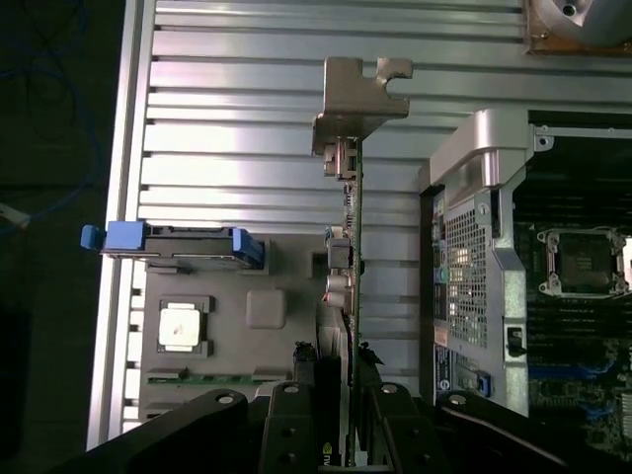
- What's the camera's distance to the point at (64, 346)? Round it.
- Roughly 1.2 meters
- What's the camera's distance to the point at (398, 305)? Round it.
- Roughly 0.4 meters
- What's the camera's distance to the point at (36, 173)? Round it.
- Roughly 1.3 meters
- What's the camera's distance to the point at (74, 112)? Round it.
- Roughly 1.3 meters
